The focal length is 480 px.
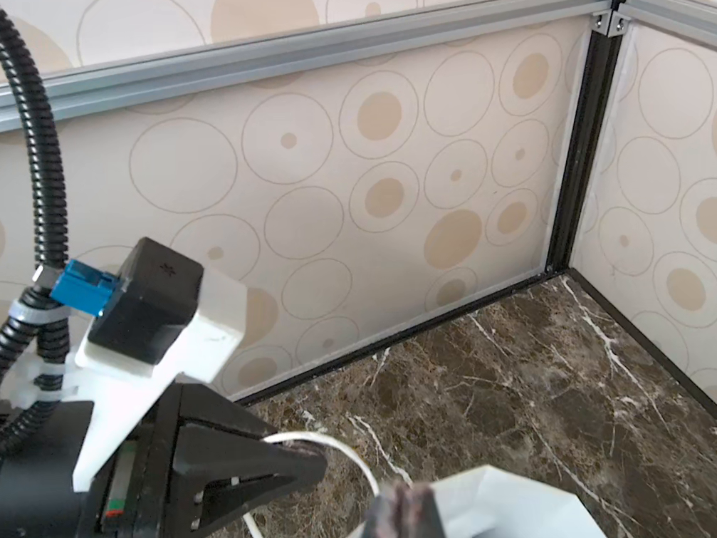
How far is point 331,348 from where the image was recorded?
78.2 cm

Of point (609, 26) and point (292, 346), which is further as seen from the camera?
point (292, 346)

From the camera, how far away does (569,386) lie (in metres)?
0.651

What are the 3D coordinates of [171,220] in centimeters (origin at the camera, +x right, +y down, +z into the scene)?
(-20.5, -5.2, 55.4)

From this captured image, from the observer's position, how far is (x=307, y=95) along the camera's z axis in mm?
524

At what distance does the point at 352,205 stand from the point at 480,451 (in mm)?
338

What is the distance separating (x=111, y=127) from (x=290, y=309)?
1.050ft

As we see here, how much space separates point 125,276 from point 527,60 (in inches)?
22.96

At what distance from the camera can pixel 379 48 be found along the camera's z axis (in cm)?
48.9

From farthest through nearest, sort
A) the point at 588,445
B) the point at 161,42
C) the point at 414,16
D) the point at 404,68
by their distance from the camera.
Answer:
the point at 588,445 → the point at 404,68 → the point at 414,16 → the point at 161,42

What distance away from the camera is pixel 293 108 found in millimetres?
528

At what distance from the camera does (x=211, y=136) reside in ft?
1.683

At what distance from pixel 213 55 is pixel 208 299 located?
1.076ft

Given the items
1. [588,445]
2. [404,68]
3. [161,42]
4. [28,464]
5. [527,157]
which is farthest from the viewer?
[527,157]

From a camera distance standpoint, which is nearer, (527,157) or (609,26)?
(609,26)

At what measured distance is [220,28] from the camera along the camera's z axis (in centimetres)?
45.6

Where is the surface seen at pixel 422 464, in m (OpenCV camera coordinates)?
(0.083, 0.226, 0.603)

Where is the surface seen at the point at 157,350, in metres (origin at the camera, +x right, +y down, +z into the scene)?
(-0.073, 0.028, 0.187)

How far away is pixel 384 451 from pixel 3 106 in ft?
1.693

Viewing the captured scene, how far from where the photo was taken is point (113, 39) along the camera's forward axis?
1.419 feet

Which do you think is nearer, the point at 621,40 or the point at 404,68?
the point at 404,68

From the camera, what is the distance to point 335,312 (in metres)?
0.739

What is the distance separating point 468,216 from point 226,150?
1.227ft
